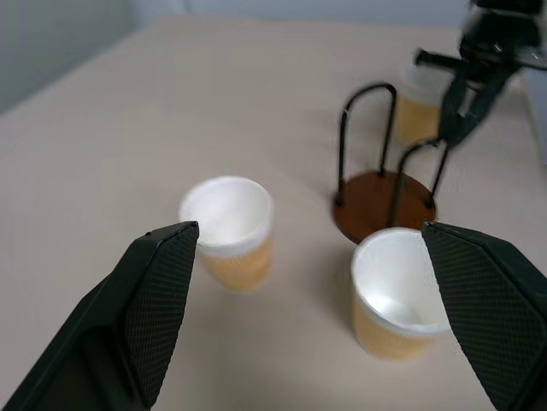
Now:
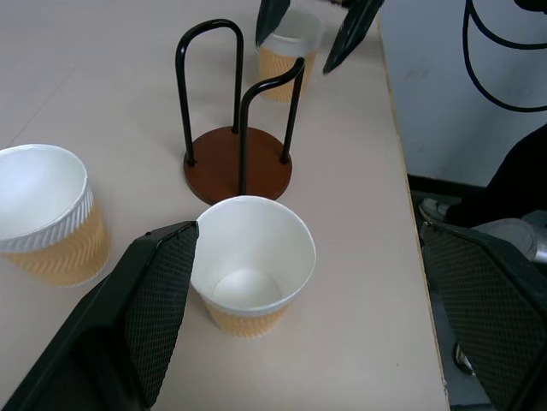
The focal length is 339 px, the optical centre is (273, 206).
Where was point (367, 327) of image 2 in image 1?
hidden
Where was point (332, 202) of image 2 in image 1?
hidden
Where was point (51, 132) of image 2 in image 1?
[221, 165]
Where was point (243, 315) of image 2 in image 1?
[398, 334]
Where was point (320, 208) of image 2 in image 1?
hidden
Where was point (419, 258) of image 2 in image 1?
out of view
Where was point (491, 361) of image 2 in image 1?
on the gripper
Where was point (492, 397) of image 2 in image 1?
on the gripper
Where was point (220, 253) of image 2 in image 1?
[369, 278]
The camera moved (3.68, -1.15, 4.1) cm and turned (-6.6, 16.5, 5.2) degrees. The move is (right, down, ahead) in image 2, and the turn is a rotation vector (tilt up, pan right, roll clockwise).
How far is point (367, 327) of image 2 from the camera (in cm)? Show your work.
Same point in image 1: hidden, so can't triangulate
Depth ≈ 26.2 cm
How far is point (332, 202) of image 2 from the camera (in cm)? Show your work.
Same point in image 1: hidden, so can't triangulate
Depth ≈ 32.7 cm
